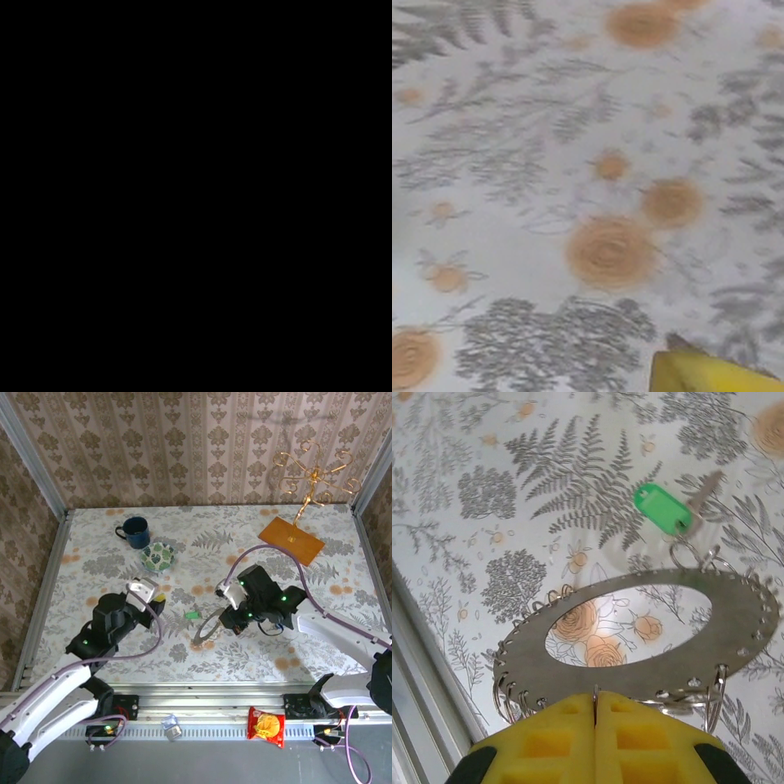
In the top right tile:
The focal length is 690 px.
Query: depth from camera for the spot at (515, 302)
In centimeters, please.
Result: Approximately 31.9 cm.
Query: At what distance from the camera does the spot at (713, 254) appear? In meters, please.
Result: Approximately 0.333 m.
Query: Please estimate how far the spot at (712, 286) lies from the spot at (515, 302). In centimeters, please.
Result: Approximately 8.8 cm.
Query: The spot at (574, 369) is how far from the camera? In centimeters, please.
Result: Approximately 29.8 cm.
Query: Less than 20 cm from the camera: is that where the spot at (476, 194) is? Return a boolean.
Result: False
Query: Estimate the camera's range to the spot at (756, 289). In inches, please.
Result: Approximately 12.6 in.
